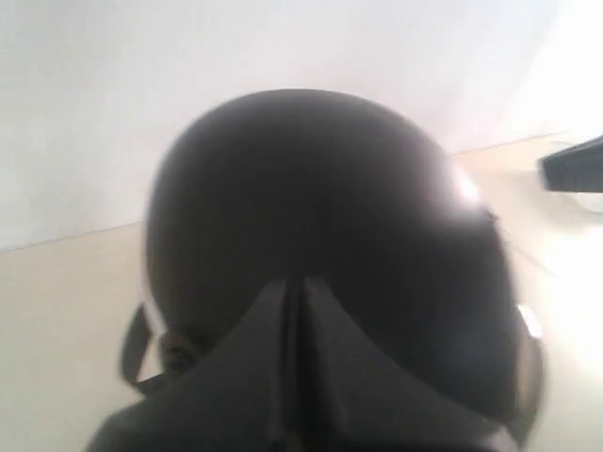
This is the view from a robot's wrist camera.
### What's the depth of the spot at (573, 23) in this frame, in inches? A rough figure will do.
Around 44 inches.

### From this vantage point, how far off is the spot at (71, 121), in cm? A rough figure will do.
Around 58 centimetres.

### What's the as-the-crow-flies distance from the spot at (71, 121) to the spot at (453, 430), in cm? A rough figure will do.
Around 62 centimetres.

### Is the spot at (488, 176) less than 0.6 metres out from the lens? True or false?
False.

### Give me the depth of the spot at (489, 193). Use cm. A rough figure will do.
Around 108 centimetres.

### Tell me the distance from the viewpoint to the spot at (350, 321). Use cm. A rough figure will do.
Around 9 centimetres.

